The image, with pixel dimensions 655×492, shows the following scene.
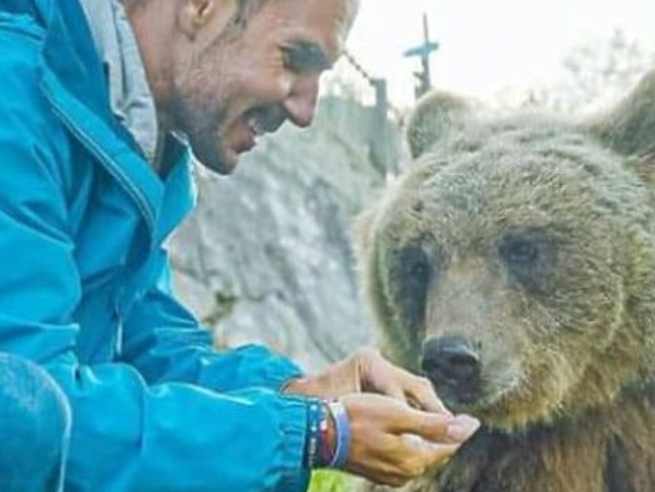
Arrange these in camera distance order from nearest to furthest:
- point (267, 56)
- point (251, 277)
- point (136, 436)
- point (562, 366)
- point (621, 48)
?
point (136, 436) < point (267, 56) < point (562, 366) < point (251, 277) < point (621, 48)

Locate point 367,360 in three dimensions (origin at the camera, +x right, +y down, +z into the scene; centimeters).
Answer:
(7, 19, 264)

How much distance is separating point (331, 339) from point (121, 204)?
33.5 ft

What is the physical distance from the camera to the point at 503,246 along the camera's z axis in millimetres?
3981

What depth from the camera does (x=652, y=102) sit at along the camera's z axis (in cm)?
417

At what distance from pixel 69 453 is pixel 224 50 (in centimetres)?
83

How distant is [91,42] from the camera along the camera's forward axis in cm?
244

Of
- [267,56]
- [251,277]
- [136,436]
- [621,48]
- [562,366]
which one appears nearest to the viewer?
[136,436]

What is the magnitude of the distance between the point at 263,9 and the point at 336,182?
1185cm

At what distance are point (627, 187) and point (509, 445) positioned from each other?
0.71 m

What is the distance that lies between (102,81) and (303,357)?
9.52 metres

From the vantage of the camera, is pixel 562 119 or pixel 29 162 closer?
pixel 29 162

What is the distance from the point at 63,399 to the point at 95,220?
461 millimetres

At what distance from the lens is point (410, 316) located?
4147mm

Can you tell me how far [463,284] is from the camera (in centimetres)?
390

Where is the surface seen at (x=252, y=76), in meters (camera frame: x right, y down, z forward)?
(-0.13, -0.29, 2.72)

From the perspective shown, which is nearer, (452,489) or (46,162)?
(46,162)

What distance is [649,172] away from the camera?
13.5 ft

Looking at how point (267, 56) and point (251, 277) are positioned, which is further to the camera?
point (251, 277)

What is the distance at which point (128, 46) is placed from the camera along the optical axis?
2533 millimetres

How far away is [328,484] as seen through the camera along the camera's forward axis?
28.2 feet

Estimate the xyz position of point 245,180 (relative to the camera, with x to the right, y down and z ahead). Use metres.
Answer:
(-0.63, -0.51, 12.34)

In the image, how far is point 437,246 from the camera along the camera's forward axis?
13.2 feet
